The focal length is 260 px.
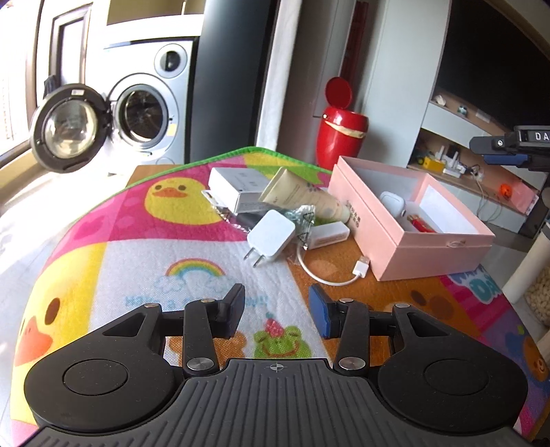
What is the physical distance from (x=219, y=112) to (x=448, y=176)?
5.988 ft

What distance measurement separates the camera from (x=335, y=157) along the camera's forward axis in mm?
1284

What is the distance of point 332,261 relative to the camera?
11.17 inches

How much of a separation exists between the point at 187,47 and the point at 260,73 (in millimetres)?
391

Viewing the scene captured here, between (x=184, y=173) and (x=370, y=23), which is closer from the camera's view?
(x=184, y=173)

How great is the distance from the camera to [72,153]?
1081 millimetres

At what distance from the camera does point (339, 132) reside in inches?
46.69

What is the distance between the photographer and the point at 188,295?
0.685 feet

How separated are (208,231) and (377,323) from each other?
23.4cm

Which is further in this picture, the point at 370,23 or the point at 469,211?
the point at 370,23

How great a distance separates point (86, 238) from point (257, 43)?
1.12 meters

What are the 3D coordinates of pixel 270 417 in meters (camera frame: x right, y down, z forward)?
(-0.001, 0.040, 0.043)

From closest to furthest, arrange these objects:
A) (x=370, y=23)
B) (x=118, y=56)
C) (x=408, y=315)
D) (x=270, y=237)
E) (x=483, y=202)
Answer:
(x=408, y=315) → (x=270, y=237) → (x=118, y=56) → (x=370, y=23) → (x=483, y=202)

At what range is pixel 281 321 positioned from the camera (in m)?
0.21

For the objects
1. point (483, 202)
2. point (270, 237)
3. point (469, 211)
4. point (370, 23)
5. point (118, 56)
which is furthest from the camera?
point (483, 202)

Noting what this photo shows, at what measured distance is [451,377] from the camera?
0.05 metres

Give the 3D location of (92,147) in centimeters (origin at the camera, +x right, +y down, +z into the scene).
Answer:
(-105.2, -45.1, 115.0)

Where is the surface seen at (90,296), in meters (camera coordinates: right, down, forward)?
(-0.166, 0.064, 0.180)

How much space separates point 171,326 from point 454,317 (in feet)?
0.98

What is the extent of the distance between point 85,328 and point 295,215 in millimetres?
238

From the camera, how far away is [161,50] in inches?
37.87

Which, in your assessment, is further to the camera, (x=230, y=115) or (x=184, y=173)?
(x=230, y=115)

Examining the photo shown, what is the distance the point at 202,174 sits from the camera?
0.40 m
